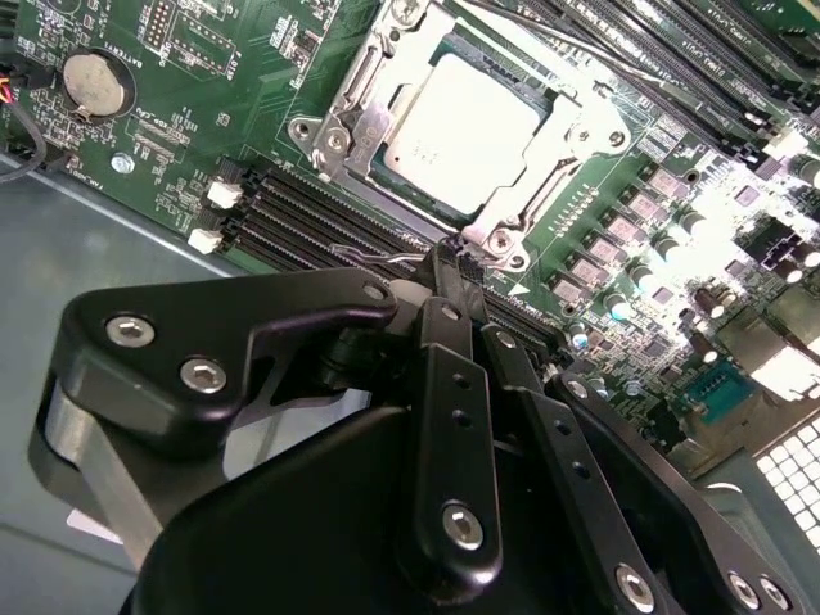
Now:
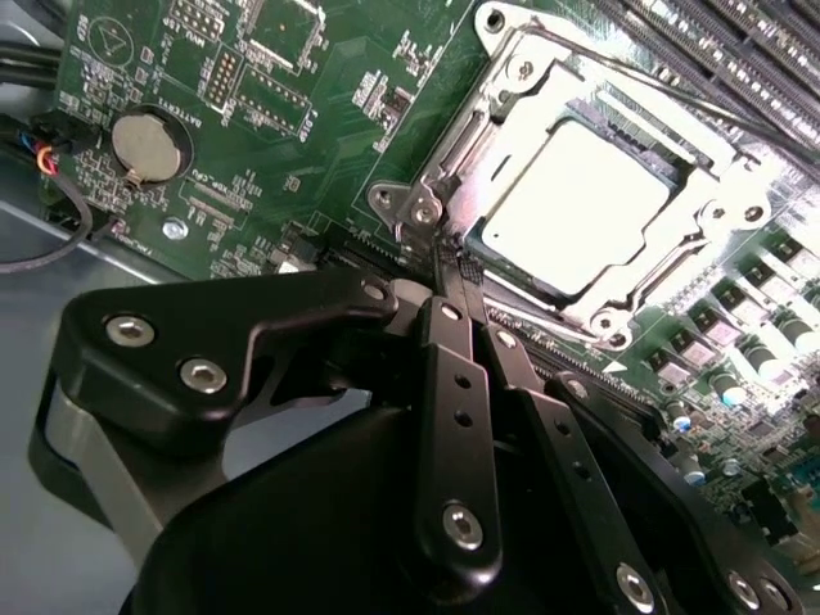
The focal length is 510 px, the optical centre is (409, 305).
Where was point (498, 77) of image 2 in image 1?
[386, 17]
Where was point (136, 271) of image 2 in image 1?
[89, 202]
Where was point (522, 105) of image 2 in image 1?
[407, 40]
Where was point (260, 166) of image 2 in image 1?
[194, 103]
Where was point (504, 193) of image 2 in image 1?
[400, 119]
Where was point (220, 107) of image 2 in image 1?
[157, 49]
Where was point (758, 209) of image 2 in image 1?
[622, 136]
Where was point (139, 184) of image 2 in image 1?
[88, 117]
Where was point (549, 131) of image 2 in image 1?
[432, 63]
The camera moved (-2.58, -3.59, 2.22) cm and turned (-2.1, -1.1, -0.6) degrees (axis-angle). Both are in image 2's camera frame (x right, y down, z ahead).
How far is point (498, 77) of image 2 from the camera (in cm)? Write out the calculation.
In image 1: (386, 17)
Lens distortion: small
Corrected for the turn = (386, 17) rotated by (2.1, 1.1, 0.6) degrees = (399, -8)
Parallax in x = 399 - 498 = -99 px
Pixels from centre = 399 - 409 = -10 px
Depth = (focal length * move right - pixels from centre * move ahead) / parallax = (510 * (-2.58) - (-10) * 2.22) / (-99) = (-1315.8 - (-22.2)) / (-99) = -1293.6 / (-99) = 13.1 cm
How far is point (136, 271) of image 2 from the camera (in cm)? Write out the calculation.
In image 1: (89, 202)
Lens distortion: small
Corrected for the turn = (89, 202) rotated by (2.1, 1.1, 0.6) degrees = (101, 180)
Parallax in y = 180 - 271 = -91 px
Pixels from centre = 180 - 305 = -125 px
Depth = (focal length * move down - pixels from centre * move ahead) / parallax = (510 * (-3.59) - (-125) * 2.22) / (-91) = (-1830.9 - (-277.5)) / (-91) = -1553.4 / (-91) = 17.1 cm
